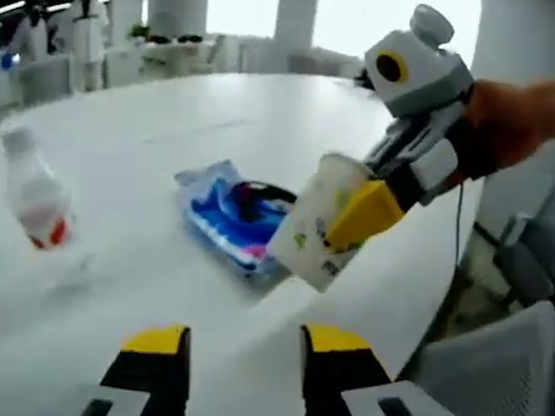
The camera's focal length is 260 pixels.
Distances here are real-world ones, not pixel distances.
How much is the distance from the point at (97, 41) to the point at (171, 179)?

about 2681 mm

How much distance separates the camera from the point at (154, 102)?

about 694 mm

The point at (407, 307) is how far from the camera?

about 284 mm

What depth would a depth sensor at the camera report for the point at (142, 16)?

about 4203 mm

Is the point at (171, 179) in excess of 200 mm from the lens?

yes

Estimate how far the point at (421, 236) lies from the point at (406, 152) in the physical scene.

about 309 mm

